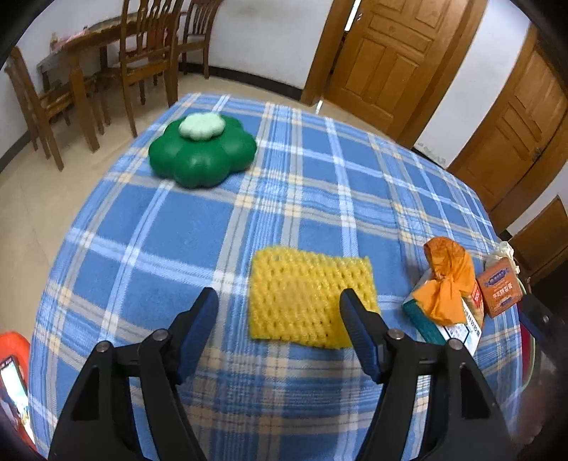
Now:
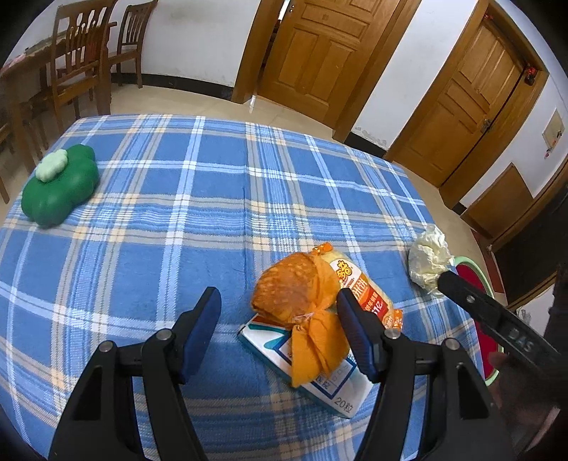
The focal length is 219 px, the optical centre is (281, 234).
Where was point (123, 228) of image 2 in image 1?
[298, 205]
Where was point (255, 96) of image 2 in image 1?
[322, 100]
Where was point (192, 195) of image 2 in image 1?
[351, 188]
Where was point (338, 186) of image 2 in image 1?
[440, 200]
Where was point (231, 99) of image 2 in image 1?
[300, 101]
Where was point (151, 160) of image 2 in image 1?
[302, 148]
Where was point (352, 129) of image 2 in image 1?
[415, 145]
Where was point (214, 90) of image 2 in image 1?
[284, 90]
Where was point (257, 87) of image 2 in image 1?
[325, 91]
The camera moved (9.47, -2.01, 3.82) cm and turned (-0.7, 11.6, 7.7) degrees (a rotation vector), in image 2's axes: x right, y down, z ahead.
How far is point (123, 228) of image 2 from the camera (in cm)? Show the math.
In image 1: (298, 205)
Lens distortion: too large to triangulate
Depth ≈ 13.5 cm
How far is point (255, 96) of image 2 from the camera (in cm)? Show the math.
In image 1: (322, 100)
Lens distortion: too large to triangulate
Depth ≈ 169.9 cm
